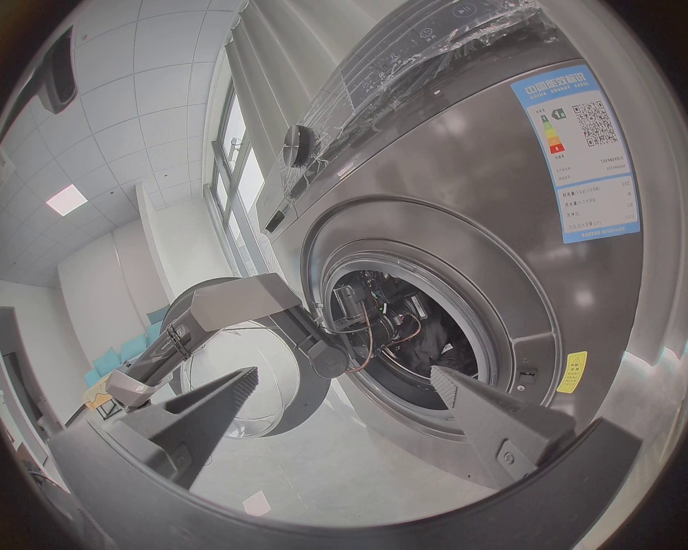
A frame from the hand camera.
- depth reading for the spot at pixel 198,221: 3.0 m
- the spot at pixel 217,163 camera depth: 2.1 m
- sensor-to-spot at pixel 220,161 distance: 2.1 m
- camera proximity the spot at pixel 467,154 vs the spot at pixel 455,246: The spot at pixel 467,154
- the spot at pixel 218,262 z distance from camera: 3.2 m
